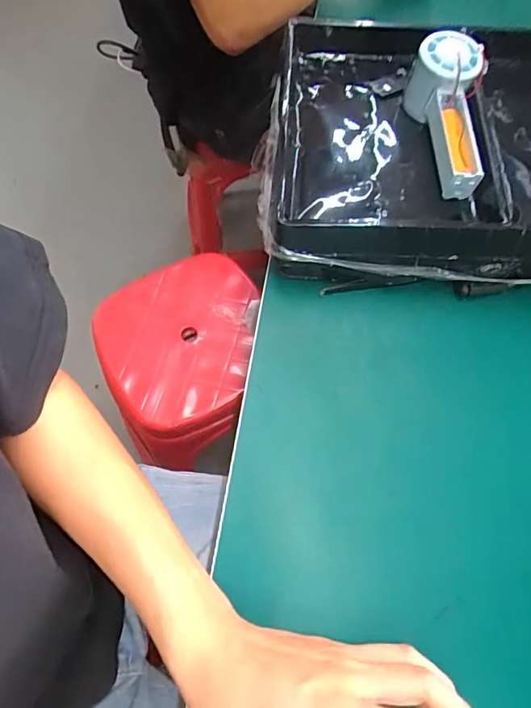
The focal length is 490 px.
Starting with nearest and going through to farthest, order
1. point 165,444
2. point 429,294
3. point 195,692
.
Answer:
point 195,692, point 429,294, point 165,444

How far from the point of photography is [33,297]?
32.5 cm

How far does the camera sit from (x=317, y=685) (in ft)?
0.856

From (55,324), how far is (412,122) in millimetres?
399

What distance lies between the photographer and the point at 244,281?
79.5 centimetres

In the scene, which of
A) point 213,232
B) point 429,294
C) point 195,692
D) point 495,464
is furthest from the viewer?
point 213,232

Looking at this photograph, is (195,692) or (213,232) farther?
(213,232)

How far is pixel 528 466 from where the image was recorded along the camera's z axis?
15.52 inches

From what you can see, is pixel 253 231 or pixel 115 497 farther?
pixel 253 231

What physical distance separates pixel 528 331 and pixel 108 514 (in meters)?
0.374

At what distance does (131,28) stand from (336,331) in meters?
0.721

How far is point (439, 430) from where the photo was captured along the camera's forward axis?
41.5 cm

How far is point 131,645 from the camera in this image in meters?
0.474

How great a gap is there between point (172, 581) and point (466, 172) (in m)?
0.388

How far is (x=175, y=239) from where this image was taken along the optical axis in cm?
148.2

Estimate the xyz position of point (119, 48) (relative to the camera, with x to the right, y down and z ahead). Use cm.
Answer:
(-27.9, -58.5, 93.1)

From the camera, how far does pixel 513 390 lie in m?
0.420

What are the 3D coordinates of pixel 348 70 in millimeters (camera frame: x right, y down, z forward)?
(88, -303, 520)

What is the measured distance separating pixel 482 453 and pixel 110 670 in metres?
0.395

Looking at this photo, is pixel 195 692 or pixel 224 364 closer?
pixel 195 692

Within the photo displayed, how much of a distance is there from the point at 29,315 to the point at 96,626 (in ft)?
0.975

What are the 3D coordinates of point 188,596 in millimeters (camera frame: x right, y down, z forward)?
(-47, 148, 298)

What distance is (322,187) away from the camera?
0.448 m
